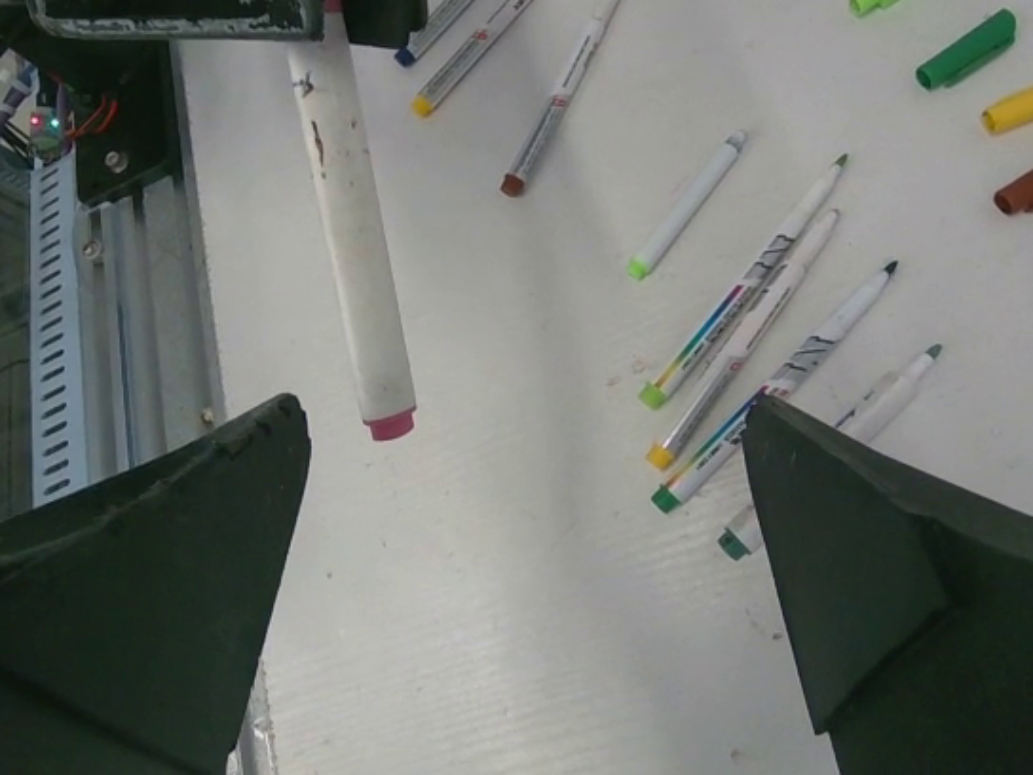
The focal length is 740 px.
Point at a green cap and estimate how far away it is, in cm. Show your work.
Position in the image: (976, 48)
Opposite edges: (924, 86), (1016, 21)
Apparent size = sqrt((1016 - 924)^2 + (86 - 21)^2) = 113 px
True size: about 4.4 cm
Depth = focal length * true size / apparent size = 740 * 4.4 / 113 = 28.8 cm
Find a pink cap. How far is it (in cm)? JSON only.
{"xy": [390, 428], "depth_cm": 16.9}
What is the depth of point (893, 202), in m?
0.303
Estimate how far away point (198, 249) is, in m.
0.413
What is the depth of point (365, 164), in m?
0.154
